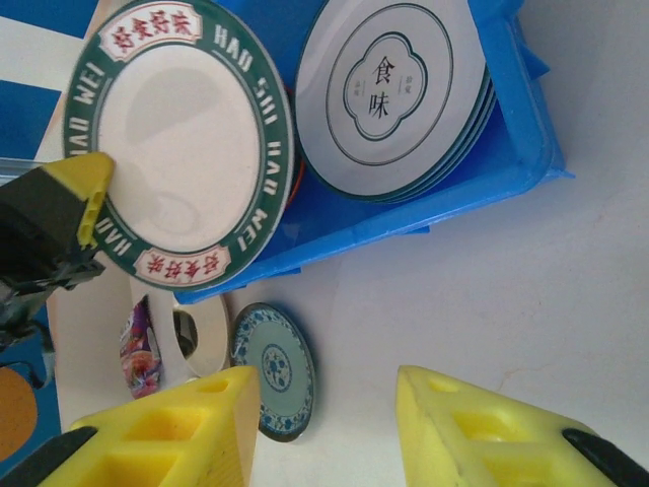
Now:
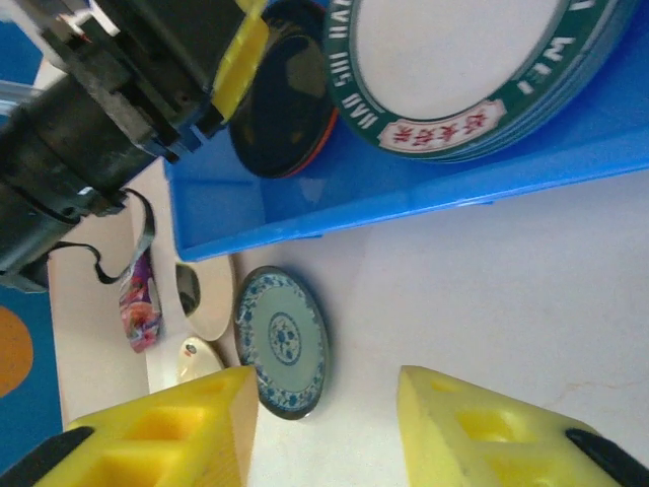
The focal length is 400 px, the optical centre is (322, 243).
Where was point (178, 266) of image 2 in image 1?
[176, 312]
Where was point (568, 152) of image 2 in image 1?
[448, 192]
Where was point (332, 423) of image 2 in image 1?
[323, 441]
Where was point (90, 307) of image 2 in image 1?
[92, 361]
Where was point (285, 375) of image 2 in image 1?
[279, 402]
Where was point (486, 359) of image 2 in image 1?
[442, 362]
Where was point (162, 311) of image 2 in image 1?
[162, 358]
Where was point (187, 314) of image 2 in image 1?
[186, 356]
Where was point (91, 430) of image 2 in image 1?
on the gripper
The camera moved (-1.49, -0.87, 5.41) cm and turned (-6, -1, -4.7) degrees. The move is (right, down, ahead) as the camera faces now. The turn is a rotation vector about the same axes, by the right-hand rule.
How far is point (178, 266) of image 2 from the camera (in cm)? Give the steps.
Same point in image 1: (176, 312)
Lens distortion: small
Without the rotation = (176, 312) rotated by (6, 1, 4.7) degrees = (182, 258)
Disparity in y = 258 − 266 = -8 px, too small to triangulate
Estimated depth ≈ 55.1 cm
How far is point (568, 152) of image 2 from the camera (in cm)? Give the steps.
Same point in image 1: (448, 192)
Lens distortion: small
Without the rotation = (448, 192) rotated by (6, 1, 4.7) degrees = (464, 159)
Disparity in x = 464 − 568 = -104 px
Pixels from centre = 464 − 322 = 142 px
Depth = (focal length × move right − pixels from centre × move ahead) ÷ disparity = (400 × (-1.49) − 142 × 5.41) ÷ (-104) = (-596 − 768.22) ÷ (-104) = -1364.22 ÷ (-104) = 13.1 cm
